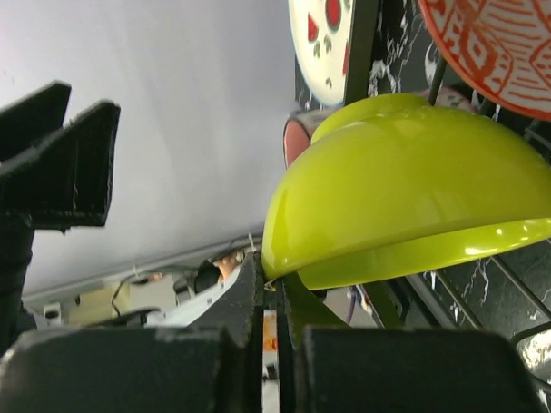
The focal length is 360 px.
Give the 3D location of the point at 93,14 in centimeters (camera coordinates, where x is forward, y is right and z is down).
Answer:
(46.9, -24.1, -25.5)

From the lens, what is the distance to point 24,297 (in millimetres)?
742

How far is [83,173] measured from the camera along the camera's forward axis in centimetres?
24.2

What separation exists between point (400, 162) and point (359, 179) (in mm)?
11

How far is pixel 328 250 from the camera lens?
0.09 meters

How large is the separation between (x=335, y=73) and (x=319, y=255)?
358 millimetres

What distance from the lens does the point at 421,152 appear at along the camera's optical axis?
9.3 cm

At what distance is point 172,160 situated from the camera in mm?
652

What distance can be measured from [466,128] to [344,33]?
309 mm

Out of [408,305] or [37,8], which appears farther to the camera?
[37,8]

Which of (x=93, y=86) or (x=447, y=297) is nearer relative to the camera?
(x=447, y=297)

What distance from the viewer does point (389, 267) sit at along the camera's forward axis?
17.6cm

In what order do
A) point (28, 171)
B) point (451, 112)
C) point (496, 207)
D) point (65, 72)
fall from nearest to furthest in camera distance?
point (496, 207), point (451, 112), point (28, 171), point (65, 72)

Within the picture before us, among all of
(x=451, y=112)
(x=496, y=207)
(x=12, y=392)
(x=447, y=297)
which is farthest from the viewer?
(x=447, y=297)

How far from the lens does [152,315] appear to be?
0.51 m

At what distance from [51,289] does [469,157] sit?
0.88 metres

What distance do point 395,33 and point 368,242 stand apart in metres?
0.27

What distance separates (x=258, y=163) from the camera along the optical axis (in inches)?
28.23

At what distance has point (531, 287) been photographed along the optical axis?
0.733 ft

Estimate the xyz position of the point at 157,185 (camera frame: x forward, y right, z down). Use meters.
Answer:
(0.678, -0.225, -0.040)

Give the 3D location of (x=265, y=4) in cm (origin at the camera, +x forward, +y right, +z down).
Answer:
(52.0, -1.5, -29.4)

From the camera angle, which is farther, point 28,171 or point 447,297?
point 447,297

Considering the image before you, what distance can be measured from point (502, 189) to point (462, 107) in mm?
169
